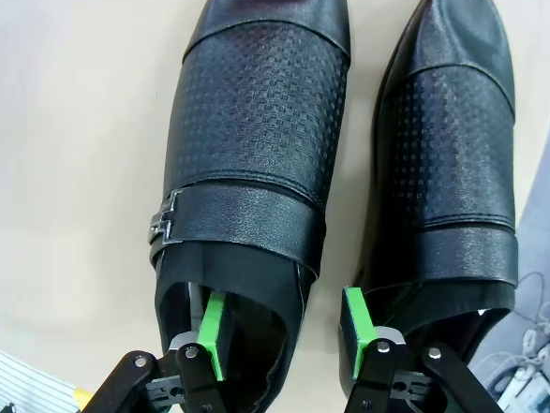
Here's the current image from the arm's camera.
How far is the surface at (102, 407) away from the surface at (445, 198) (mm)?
~148 mm
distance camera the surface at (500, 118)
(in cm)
Its depth is about 14.3 cm.
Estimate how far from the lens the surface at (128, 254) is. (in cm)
Roughly 22.7 cm from the viewpoint.
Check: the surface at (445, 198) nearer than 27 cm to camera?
yes
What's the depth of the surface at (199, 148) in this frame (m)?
That's 0.135 m.
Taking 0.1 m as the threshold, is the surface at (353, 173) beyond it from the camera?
yes
